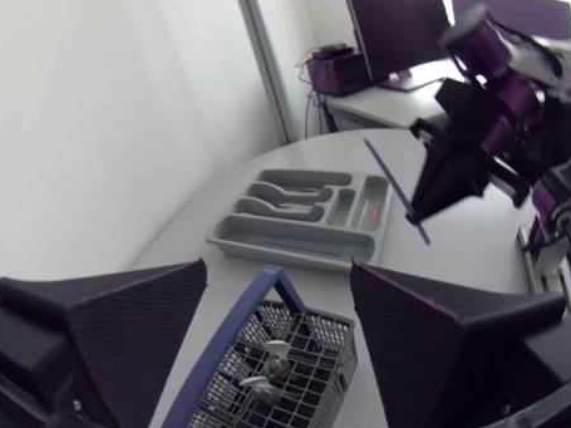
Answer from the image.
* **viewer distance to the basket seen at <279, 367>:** 9.7 in.
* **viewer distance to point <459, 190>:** 9.5 in.
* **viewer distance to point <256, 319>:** 13.3 in.
